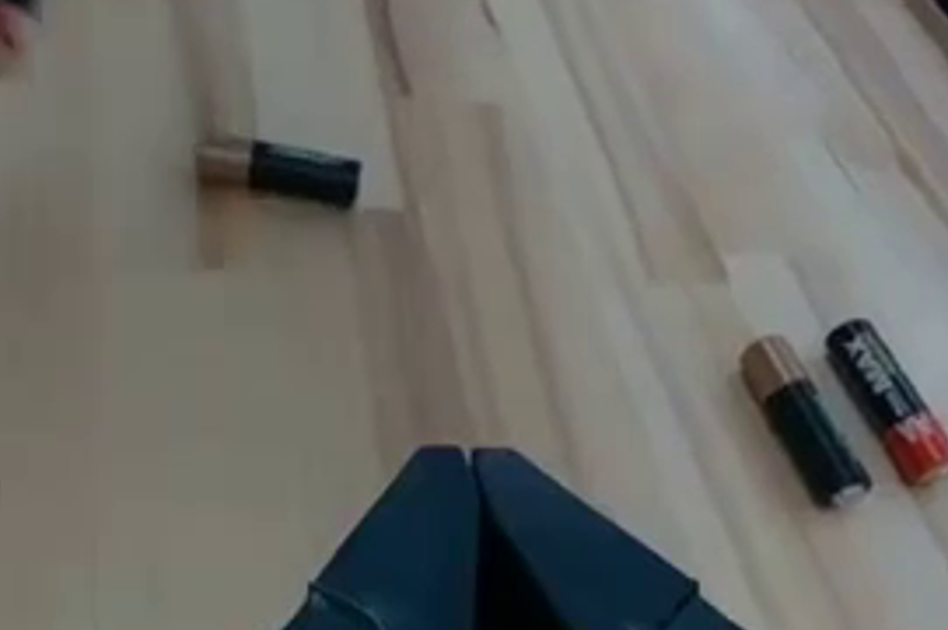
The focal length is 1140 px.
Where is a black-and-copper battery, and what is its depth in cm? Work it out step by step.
Location: (774, 372)
Edge pixels: (757, 344), (848, 502)
Apparent span = sqrt((848 - 757)**2 + (502 - 344)**2) = 182 px
Real span ~ 4.9 cm
Distance from the camera = focal length * real span / apparent span = 1140 * 4.9 / 182 = 30.7 cm
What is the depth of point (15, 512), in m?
0.259
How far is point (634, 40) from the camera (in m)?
0.421
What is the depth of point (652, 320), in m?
0.328
